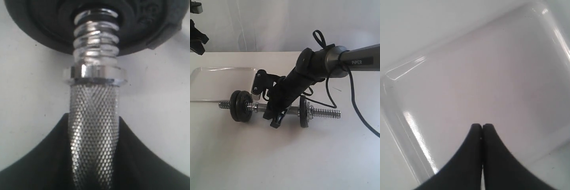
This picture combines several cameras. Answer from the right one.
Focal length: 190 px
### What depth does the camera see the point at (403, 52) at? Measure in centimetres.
approx. 26.7 centimetres

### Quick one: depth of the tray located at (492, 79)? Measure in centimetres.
approx. 26.9 centimetres

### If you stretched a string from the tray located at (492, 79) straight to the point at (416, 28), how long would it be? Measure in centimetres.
approx. 12.6 centimetres

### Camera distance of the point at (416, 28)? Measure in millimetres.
approx. 269 millimetres

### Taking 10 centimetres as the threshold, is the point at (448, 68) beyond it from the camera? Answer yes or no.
yes

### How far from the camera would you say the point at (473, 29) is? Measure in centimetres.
approx. 26.8 centimetres

